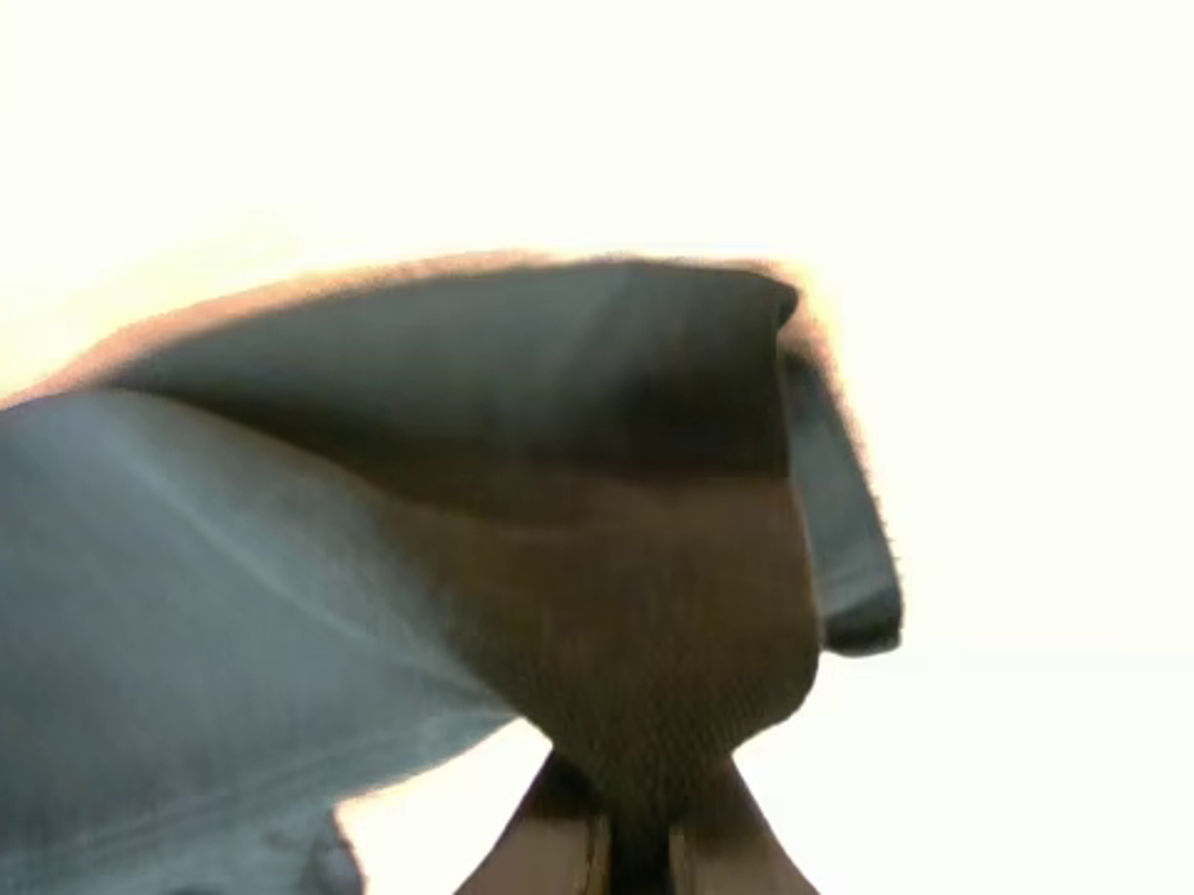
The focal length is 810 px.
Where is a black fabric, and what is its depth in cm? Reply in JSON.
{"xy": [227, 617], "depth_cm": 30.9}
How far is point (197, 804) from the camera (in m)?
0.327
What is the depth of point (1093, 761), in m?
0.266
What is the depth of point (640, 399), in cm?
27.1
